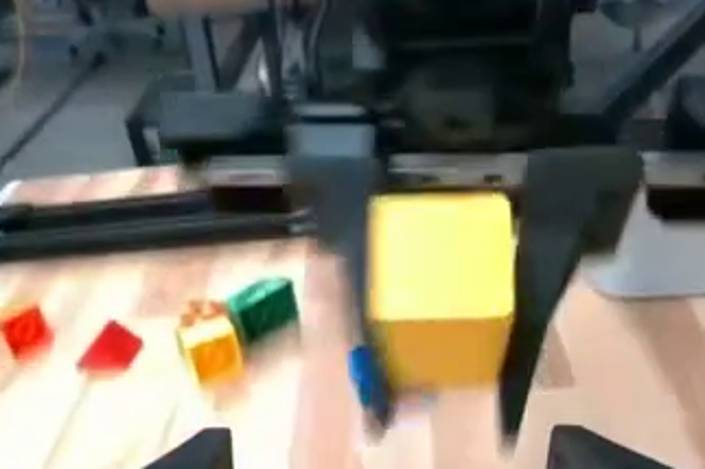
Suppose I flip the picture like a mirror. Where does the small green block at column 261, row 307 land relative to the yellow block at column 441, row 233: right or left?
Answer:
Right
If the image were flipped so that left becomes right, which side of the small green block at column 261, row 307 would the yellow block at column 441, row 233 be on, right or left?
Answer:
Left
